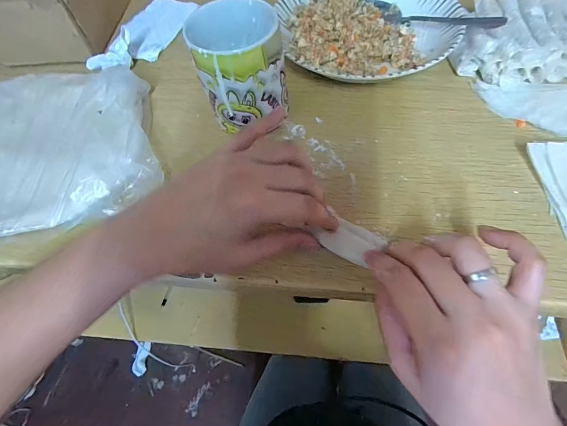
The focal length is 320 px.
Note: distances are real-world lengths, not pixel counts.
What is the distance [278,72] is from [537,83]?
272mm

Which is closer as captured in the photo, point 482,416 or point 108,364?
point 482,416

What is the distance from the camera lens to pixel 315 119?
1.081 ft

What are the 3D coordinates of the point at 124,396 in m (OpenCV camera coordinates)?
(-0.551, 0.641, 1.179)

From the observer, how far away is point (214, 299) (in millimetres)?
729

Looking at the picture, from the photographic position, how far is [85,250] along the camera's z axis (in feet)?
0.67

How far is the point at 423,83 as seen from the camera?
33.6cm

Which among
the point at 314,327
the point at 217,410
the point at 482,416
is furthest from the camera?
the point at 217,410

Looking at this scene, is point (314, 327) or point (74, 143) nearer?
point (74, 143)

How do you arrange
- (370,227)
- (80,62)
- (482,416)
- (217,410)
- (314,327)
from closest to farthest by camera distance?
(482,416) < (370,227) < (80,62) < (314,327) < (217,410)

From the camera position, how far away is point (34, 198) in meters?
0.29

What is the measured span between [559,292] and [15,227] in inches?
16.71

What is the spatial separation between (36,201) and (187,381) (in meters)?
1.06

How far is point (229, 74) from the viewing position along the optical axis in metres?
0.26

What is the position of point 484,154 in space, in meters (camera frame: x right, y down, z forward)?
(0.187, -0.054, 0.284)

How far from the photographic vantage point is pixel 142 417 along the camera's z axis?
113.4 cm

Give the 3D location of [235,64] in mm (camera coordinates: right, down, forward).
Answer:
(-37, -117, 252)

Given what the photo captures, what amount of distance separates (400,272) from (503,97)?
0.25 meters

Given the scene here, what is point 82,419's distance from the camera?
3.809 ft

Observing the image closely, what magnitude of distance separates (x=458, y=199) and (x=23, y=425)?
1.50 meters

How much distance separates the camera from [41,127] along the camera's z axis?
1.094 ft

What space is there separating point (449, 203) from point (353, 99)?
149 mm

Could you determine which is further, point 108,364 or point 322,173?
point 108,364
